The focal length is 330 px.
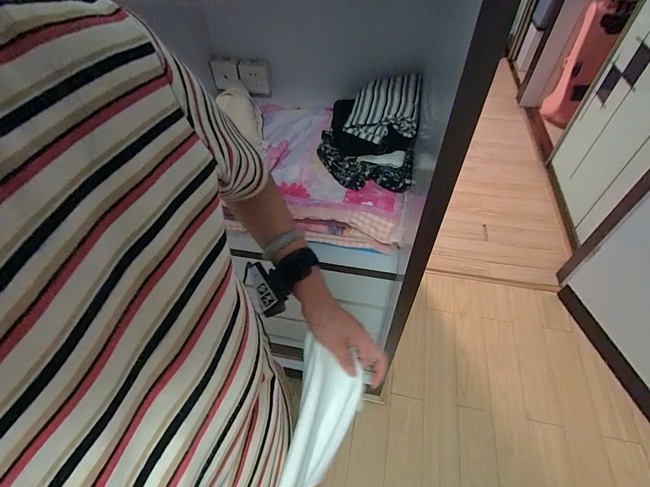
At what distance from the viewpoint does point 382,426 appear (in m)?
1.199

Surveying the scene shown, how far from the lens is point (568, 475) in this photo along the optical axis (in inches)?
43.44

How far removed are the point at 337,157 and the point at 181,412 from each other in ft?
2.501

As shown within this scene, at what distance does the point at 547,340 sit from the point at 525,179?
899 mm

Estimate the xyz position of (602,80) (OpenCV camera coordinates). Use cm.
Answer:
(137.6, -80.9, 165.2)

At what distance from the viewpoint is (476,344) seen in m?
1.375

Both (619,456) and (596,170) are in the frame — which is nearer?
(619,456)

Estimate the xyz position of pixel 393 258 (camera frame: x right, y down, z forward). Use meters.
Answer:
(0.174, 0.037, 0.846)

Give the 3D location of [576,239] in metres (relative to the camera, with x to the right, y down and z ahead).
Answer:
(1.198, -0.021, 1.583)

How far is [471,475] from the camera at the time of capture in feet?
3.690

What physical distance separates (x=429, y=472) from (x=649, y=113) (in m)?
1.686

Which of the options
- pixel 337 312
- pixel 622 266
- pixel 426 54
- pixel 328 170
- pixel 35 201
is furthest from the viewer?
pixel 622 266

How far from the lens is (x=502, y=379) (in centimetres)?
127.5

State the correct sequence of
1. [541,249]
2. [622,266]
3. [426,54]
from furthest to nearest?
[541,249], [622,266], [426,54]

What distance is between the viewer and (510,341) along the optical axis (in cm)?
135.8

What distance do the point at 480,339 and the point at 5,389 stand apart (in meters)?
1.509

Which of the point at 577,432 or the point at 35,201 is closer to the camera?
the point at 35,201

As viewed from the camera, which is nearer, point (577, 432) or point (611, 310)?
point (577, 432)

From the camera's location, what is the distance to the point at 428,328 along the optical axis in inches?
56.75

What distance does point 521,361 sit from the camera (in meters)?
1.309

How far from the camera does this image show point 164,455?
184 mm

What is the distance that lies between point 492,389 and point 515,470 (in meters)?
0.251

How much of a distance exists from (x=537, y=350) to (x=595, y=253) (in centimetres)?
49.5
